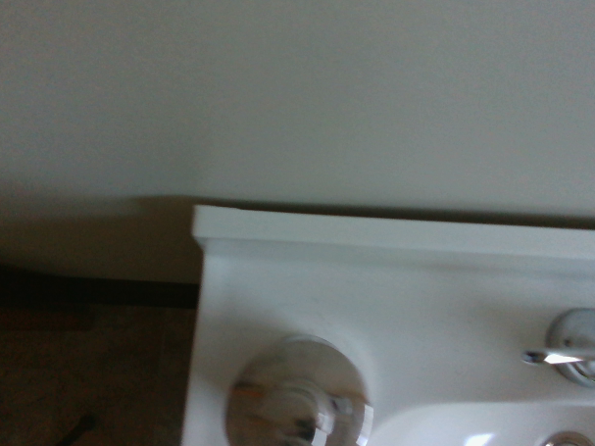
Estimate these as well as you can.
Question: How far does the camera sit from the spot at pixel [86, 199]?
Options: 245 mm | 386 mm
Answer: 386 mm

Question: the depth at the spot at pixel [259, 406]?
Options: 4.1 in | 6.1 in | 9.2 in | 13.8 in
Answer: 9.2 in

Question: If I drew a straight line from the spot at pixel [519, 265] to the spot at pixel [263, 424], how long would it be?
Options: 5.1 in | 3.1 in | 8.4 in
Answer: 8.4 in

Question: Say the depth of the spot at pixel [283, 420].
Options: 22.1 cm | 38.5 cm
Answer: 22.1 cm

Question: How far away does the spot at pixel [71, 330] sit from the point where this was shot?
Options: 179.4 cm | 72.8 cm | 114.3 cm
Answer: 114.3 cm

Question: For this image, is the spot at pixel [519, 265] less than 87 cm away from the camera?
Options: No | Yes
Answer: Yes

